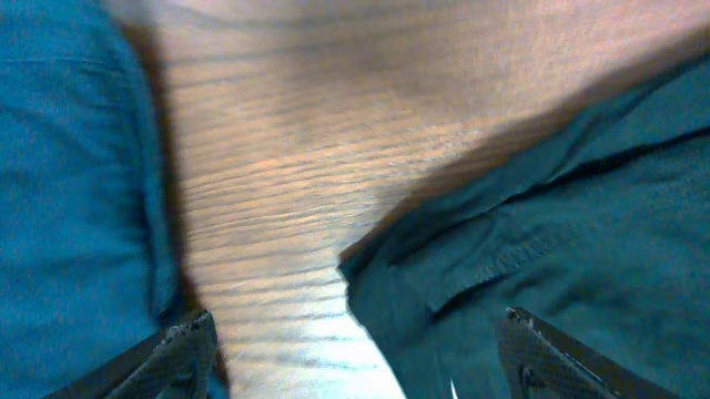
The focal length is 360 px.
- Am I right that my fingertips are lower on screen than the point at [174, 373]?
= no
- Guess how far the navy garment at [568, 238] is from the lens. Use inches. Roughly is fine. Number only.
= 8
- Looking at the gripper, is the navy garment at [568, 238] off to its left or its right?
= right
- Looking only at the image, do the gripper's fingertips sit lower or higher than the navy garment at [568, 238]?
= lower
